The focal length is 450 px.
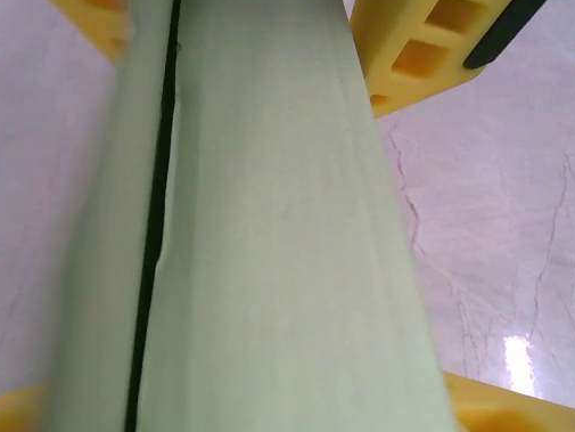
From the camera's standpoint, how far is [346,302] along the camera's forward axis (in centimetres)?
6.3

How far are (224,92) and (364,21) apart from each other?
53 mm

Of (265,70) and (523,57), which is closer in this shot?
(265,70)

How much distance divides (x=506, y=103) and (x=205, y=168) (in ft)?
0.745

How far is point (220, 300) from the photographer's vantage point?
0.199 feet

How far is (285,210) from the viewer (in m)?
0.068

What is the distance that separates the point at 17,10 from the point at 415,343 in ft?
1.048

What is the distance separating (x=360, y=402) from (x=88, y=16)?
9.2cm

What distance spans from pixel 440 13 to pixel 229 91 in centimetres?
5.6

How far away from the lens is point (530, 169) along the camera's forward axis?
221 mm

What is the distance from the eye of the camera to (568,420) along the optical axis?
0.067 m

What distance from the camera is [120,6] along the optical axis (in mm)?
94

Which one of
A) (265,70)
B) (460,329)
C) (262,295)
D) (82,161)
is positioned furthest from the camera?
(82,161)

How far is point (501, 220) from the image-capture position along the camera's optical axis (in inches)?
7.96

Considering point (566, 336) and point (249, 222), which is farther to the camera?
point (566, 336)

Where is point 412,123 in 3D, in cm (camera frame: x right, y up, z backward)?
(6.4, 4.7, -23.4)

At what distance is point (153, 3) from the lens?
93 mm

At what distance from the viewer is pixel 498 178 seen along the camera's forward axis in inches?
8.52

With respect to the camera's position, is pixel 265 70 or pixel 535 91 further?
pixel 535 91

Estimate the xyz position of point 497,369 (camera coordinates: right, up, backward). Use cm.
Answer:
(7.4, -5.5, -16.3)

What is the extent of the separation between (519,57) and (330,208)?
26.0cm

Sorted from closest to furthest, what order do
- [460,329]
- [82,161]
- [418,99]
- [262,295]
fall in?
[262,295] < [418,99] < [460,329] < [82,161]

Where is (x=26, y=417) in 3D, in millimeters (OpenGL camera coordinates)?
(-40, -31, -66)
